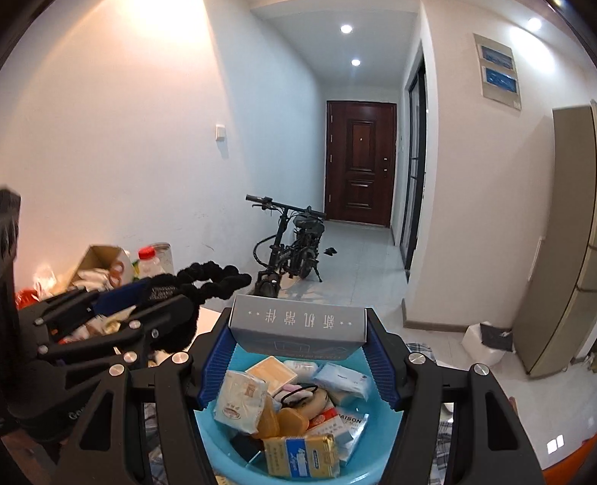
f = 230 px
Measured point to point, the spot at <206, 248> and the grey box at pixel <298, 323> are 51.0 inches apart.
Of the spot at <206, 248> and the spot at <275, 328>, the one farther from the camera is the spot at <206, 248>.
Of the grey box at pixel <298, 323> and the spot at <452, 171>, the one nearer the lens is the grey box at pixel <298, 323>.
